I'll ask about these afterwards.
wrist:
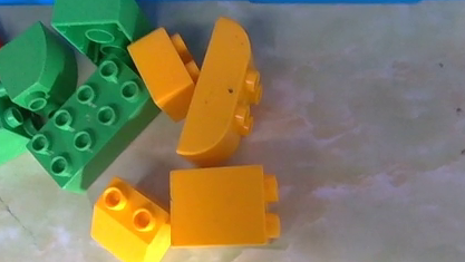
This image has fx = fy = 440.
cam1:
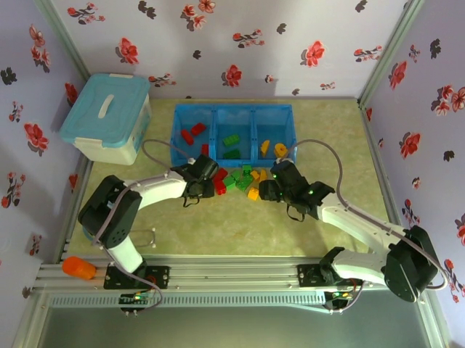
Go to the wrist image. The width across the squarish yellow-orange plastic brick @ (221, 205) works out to 4.0 cm.
